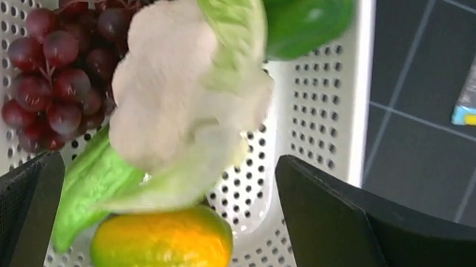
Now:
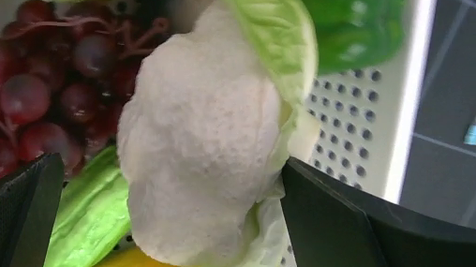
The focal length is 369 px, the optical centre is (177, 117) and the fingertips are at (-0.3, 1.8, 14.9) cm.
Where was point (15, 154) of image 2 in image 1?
[51, 90]
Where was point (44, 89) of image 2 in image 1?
[74, 42]
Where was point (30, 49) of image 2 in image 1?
[67, 21]
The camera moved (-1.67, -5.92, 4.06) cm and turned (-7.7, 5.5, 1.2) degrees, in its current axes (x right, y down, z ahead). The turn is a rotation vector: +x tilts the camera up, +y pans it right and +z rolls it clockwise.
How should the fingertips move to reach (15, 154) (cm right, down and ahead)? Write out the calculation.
In image 1: (51, 90)
Lens distortion: small
Without the rotation = (51, 90) rotated by (7.7, -5.5, -1.2) degrees = (6, 40)
Parallax in y = 40 − 154 = -114 px
Pixels from centre = 40 − 117 = -77 px
Depth = (focal length × move down − pixels from centre × move ahead) / parallax = (369 × (-5.92) − (-77) × 4.06) / (-114) = (-2184.48 − (-312.62)) / (-114) = -1871.86 / (-114) = 16.4 cm
Right of the camera = (x − centre x) × depth / focal length = (15 − 177) × 16.4 / 369 = -7.2 cm
Down from the camera = (y − centre y) × depth / focal length = (154 − 117) × 16.4 / 369 = 1.6 cm
From the fingertips = (right, down, depth) − fingertips = (-7.2, 1.6, 16.4) − (-0.3, 1.8, 14.9) = (-6.9, -0.2, 1.5) cm
Would the fingertips close on that exact spot? no
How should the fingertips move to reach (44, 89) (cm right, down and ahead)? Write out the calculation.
In image 1: (74, 42)
Lens distortion: small
Without the rotation = (74, 42) rotated by (7.7, -5.5, -1.2) degrees = (28, -12)
Parallax in y = -12 − 89 = -101 px
Pixels from centre = -12 − 117 = -129 px
Depth = (focal length × move down − pixels from centre × move ahead) / parallax = (369 × (-5.92) − (-129) × 4.06) / (-101) = (-2184.48 − (-523.74)) / (-101) = -1660.74 / (-101) = 16.4 cm
Right of the camera = (x − centre x) × depth / focal length = (44 − 177) × 16.4 / 369 = -5.9 cm
Down from the camera = (y − centre y) × depth / focal length = (89 − 117) × 16.4 / 369 = -1.2 cm
From the fingertips = (right, down, depth) − fingertips = (-5.9, -1.2, 16.4) − (-0.3, 1.8, 14.9) = (-5.6, -3.0, 1.5) cm
Would the fingertips close on that exact spot? no
